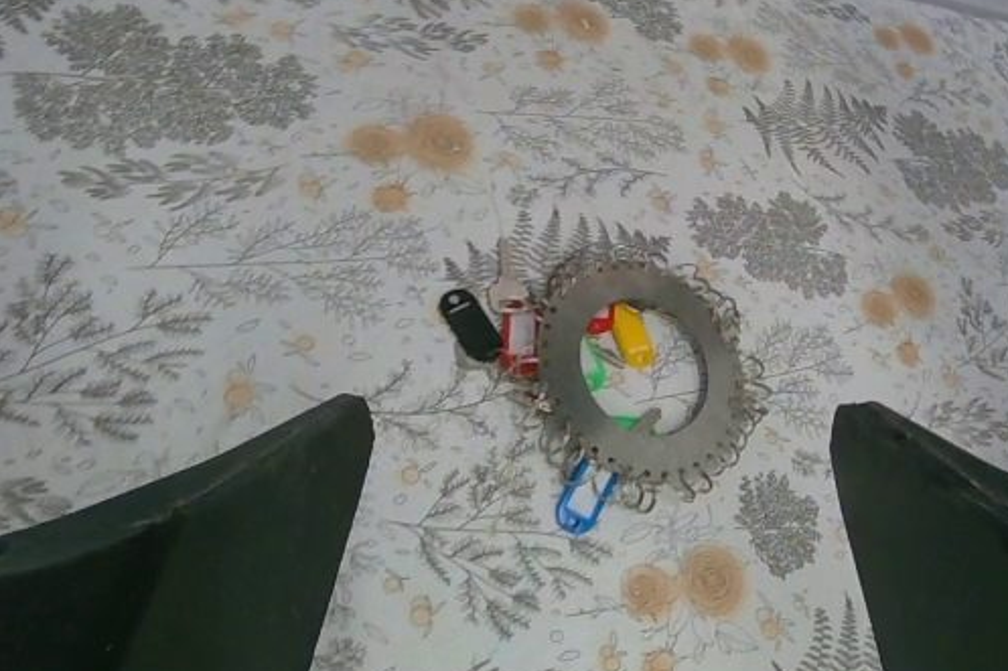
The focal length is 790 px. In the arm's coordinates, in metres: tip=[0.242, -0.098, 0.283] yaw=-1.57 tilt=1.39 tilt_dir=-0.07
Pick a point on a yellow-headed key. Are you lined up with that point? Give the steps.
Yellow-headed key: at (633, 339)
Spot straight below the gripper: (392, 615)
Offset right in the image ≈ 0.122 m
Offset up in the image ≈ 0.166 m
Image right, in the arm's axes = (cos(yaw), sin(yaw)) = (cos(-1.57), sin(-1.57)) = (0.001, -1.000)
Image up, in the arm's axes = (-sin(yaw), cos(yaw)) = (1.000, 0.001)
Move = offset right * image right + offset up * image up = 0.122 * (0.001, -1.000) + 0.166 * (1.000, 0.001) = (0.166, -0.122) m
New position = tip + move = (0.242, -0.098) + (0.166, -0.122) = (0.408, -0.220) m
Length of the move = sqrt(0.166^2 + (-0.122)^2) = 0.206 m
Lined up (within 0.02 m)? 0.206 >= 0.02, so no
